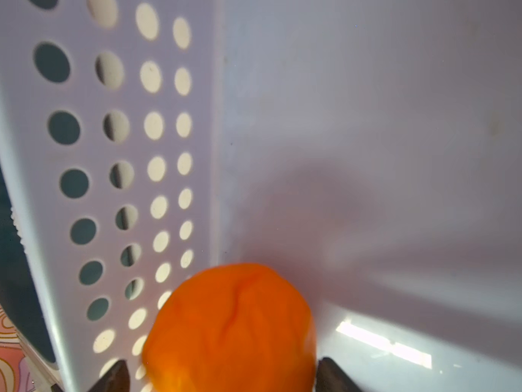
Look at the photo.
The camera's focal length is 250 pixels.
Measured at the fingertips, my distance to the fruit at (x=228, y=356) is 2.3 cm.
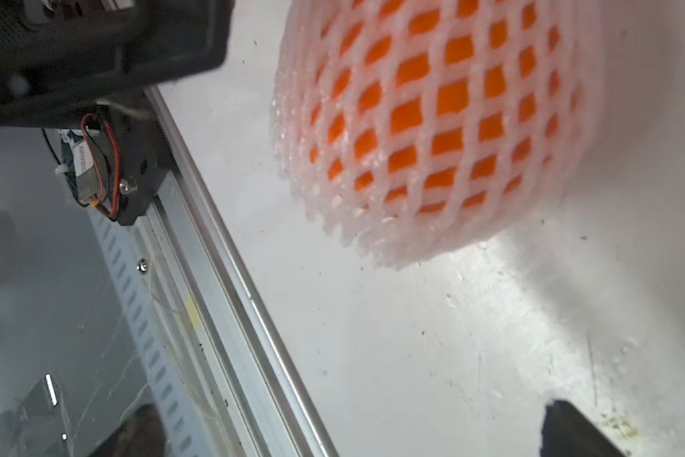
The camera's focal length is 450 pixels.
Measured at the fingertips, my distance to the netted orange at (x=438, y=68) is 7.3 cm.
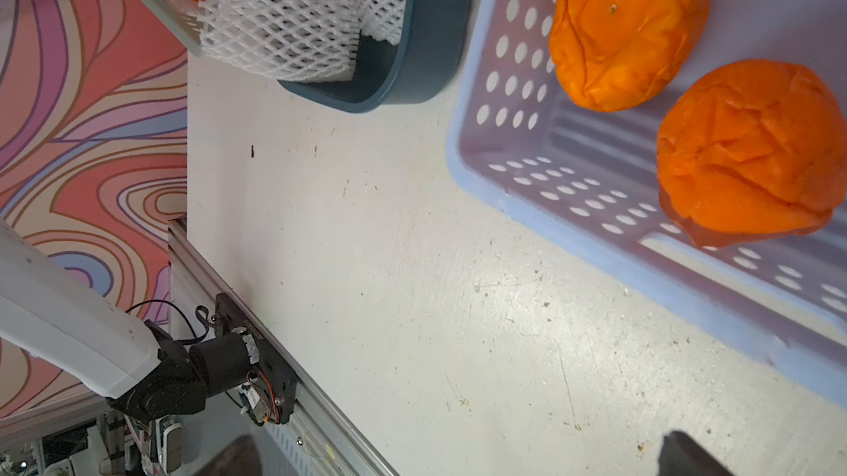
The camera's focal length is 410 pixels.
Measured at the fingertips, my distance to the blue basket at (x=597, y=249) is 8.9 cm.
